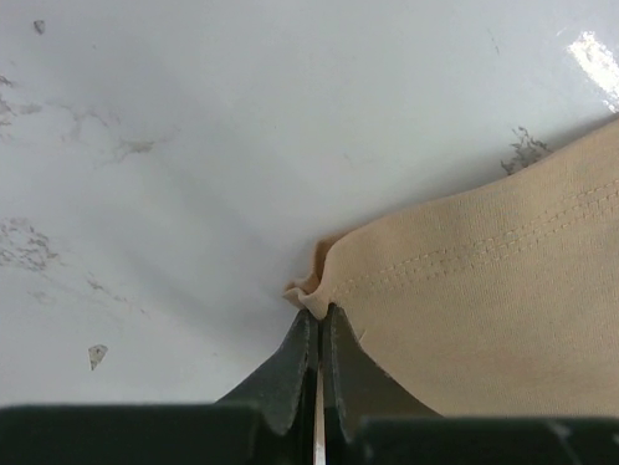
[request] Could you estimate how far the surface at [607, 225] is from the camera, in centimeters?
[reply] 13.2 cm or so.
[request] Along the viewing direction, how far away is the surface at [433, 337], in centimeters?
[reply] Estimated at 14.9 cm.
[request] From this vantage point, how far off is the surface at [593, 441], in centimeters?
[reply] Its depth is about 3.1 cm.
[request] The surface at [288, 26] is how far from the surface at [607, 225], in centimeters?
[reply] The distance is about 10.2 cm.
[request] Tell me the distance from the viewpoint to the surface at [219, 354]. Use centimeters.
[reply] The camera is 16.3 cm from the surface at [219, 354].
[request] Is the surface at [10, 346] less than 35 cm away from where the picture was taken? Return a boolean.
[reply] True
